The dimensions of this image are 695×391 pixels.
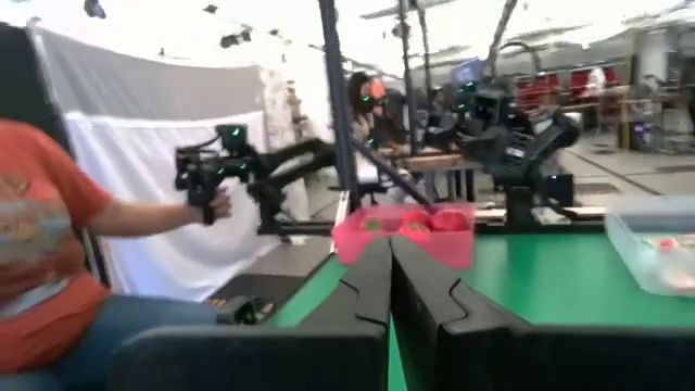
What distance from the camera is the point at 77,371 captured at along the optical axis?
0.121 feet

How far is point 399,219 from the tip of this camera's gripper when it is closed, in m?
0.655

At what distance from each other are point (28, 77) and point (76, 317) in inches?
69.97

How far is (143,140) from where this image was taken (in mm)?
2452

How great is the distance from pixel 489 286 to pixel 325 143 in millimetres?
635

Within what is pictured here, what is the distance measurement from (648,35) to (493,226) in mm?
5784

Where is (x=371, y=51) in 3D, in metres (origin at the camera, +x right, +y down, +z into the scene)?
(0.341, -1.935, 4.812)

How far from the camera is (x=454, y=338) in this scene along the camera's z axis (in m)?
0.061

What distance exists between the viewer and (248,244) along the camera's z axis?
3.363m

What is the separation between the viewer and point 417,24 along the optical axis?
368.3cm

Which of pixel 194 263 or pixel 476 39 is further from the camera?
pixel 476 39

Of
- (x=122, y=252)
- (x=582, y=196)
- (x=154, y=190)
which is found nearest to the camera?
(x=122, y=252)

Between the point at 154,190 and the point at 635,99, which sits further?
the point at 635,99

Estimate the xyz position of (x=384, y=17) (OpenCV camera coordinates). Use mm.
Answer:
(504, -2328, 4673)

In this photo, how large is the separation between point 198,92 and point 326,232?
8.208 feet

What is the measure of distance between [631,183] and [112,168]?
4.975 meters

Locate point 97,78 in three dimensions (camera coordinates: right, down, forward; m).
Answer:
(-1.554, -0.718, 2.191)

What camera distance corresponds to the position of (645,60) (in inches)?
185.59

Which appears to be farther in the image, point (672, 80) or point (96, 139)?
point (672, 80)

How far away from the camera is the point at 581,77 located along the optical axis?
499.7 cm

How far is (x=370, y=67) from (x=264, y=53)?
1.441 meters

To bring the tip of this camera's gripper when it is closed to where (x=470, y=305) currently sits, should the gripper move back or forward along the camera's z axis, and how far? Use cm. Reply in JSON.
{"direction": "back", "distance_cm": 4.4}

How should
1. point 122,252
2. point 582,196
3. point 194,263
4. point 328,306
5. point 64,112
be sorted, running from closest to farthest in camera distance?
1. point 328,306
2. point 64,112
3. point 122,252
4. point 194,263
5. point 582,196

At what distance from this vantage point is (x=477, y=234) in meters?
0.755

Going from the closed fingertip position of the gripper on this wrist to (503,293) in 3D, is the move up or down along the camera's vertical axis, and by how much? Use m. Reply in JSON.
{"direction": "down", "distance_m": 0.123}

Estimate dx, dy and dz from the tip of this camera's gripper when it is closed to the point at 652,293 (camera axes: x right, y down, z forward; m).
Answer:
(0.384, 0.110, 0.346)

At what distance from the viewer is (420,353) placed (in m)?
0.080
